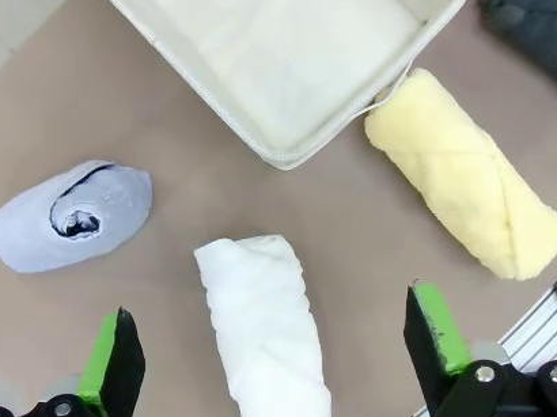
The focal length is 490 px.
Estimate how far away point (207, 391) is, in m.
0.494
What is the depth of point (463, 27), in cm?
45.3
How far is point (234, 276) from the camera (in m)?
0.419
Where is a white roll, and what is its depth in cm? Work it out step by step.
Position in the image: (264, 325)
Edges: (220, 355), (316, 331)
Span in the image = sqrt((316 - 220)^2 + (355 - 331)^2) = 99 px
Real span: about 9.2 cm
Depth = focal length * real span / span in the image = 490 * 9.2 / 99 = 45.5 cm
